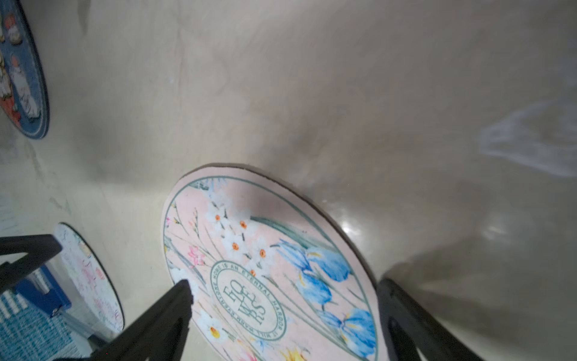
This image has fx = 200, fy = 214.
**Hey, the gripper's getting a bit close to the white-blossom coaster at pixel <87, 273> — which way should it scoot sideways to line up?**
left

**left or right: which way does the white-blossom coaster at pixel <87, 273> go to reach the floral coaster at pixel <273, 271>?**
right

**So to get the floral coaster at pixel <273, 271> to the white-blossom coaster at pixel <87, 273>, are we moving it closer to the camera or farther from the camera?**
farther

